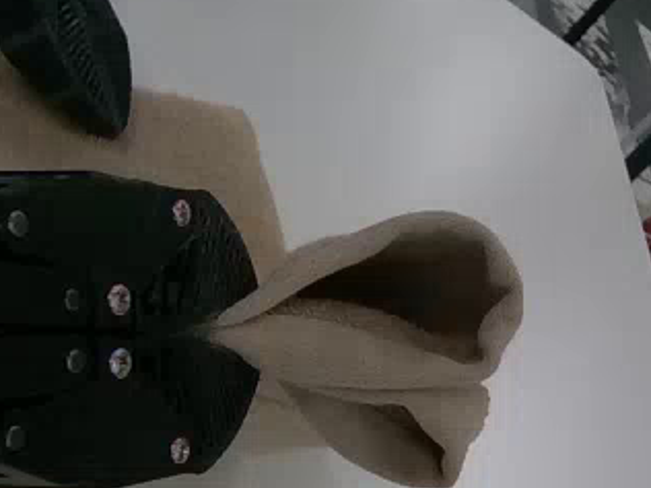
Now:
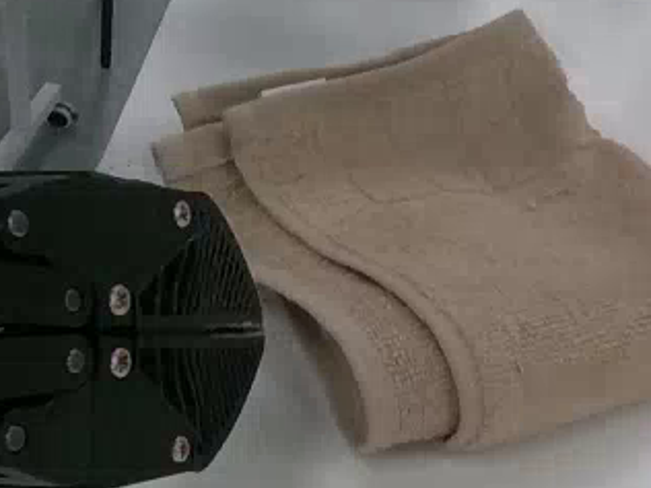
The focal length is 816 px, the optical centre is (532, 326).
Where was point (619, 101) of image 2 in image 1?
[375, 124]
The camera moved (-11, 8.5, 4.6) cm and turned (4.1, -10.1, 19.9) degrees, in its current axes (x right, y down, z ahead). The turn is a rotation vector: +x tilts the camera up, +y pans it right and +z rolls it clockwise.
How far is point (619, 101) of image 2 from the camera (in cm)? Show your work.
In image 1: (375, 124)
Lens distortion: small
Corrected for the turn = (375, 124) rotated by (-4.1, 10.1, -19.9) degrees = (472, 227)
Shift in x = 472 - 619 = -147 px
Pixels from centre = 472 - 532 = -60 px
Depth = (focal length × move right - pixels from centre × move ahead) / shift = (816 × (-11) - (-60) × 4.6) / (-147) = (-8976 - (-276)) / (-147) = -8700 / (-147) = 59.2 cm
